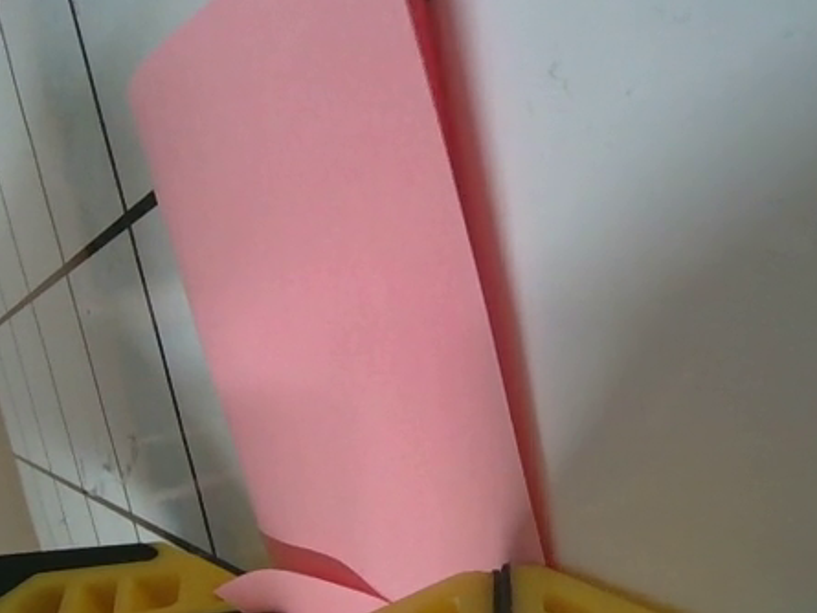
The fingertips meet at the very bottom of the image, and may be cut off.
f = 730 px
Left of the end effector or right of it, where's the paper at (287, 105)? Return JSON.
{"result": "left"}
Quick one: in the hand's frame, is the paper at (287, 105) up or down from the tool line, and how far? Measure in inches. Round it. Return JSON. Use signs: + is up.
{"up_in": 2}
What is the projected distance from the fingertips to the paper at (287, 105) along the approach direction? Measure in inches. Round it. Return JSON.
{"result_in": 2}
